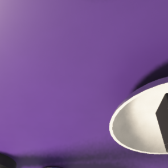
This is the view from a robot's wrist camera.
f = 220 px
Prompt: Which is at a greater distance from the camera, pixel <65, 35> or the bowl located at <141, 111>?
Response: the bowl located at <141, 111>

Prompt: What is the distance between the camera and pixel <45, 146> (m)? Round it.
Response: 0.33 metres

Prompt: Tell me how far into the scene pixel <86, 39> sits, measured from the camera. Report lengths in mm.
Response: 190 millimetres

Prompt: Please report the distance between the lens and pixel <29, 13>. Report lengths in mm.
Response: 171 millimetres

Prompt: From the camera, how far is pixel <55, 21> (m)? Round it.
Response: 0.18 metres

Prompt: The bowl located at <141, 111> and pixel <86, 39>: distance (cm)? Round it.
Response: 12 centimetres

